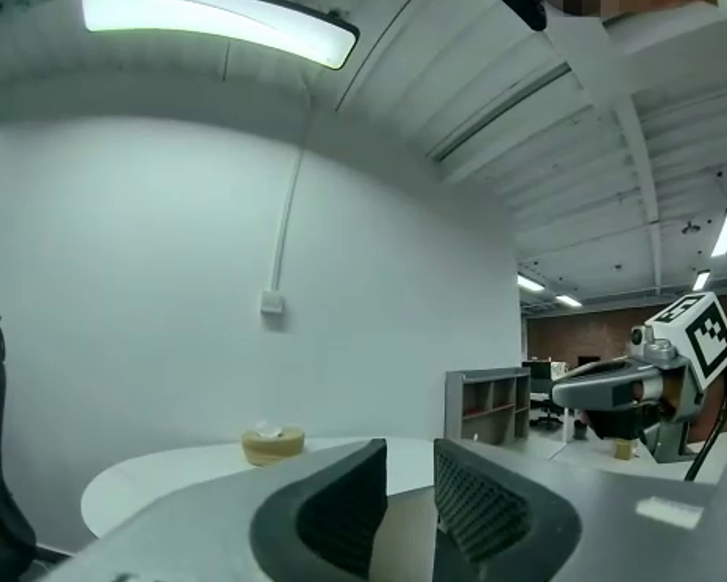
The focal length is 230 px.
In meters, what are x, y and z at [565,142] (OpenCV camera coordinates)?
(1.456, -1.219, 1.291)

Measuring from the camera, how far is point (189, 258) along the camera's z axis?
38.04 inches

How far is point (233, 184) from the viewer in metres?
1.109

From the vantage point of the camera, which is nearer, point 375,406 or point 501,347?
point 375,406

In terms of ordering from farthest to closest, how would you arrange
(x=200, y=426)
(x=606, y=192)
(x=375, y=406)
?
(x=606, y=192) > (x=375, y=406) > (x=200, y=426)

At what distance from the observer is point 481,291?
176.6 cm

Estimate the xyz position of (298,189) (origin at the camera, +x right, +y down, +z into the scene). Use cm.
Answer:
(-35.2, -54.5, 125.3)

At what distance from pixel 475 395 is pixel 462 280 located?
34.64 inches

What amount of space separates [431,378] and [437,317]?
1.331 ft

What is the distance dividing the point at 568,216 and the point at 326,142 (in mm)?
2651

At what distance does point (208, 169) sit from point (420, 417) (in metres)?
1.798

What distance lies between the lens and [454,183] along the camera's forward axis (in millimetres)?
1805

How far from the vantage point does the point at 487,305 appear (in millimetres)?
1769

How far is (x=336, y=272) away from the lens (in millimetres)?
1249

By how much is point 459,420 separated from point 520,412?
0.850 m

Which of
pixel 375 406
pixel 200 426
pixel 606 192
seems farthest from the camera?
pixel 606 192

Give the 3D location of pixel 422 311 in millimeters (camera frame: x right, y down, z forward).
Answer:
(366, 124, 1444)

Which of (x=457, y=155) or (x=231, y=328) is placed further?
(x=457, y=155)

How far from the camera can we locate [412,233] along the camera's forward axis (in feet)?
5.060

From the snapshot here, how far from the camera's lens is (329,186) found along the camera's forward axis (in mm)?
1340

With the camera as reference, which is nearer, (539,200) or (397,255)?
(397,255)

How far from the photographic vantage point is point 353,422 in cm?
110.1

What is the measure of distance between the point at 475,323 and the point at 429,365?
0.566 m
